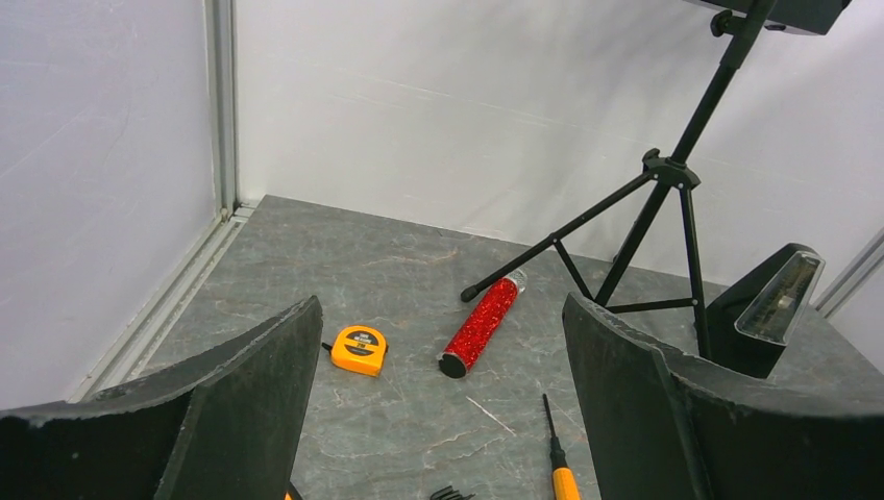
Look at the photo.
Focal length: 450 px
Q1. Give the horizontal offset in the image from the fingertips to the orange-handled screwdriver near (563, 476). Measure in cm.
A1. Roughly 11.6 cm to the right.

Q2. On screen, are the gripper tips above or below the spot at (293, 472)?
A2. The gripper tips appear above the spot at (293, 472) in the picture.

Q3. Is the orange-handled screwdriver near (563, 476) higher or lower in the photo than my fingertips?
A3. The orange-handled screwdriver near (563, 476) is lower in the photo.

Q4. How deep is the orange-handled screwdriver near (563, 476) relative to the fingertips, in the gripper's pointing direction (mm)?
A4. 31 mm from the fingertips.

